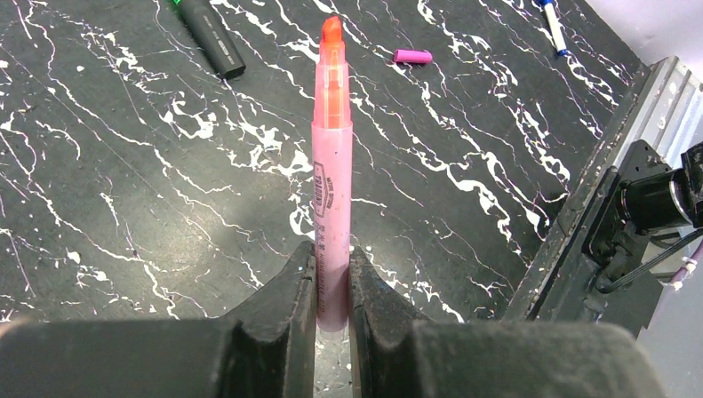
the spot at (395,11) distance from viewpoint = 42.3cm
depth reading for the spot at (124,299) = 26.2cm
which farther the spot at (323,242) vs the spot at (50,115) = the spot at (50,115)
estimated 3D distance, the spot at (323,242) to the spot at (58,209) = 24.7cm
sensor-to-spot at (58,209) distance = 26.1cm
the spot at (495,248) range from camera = 38.9cm
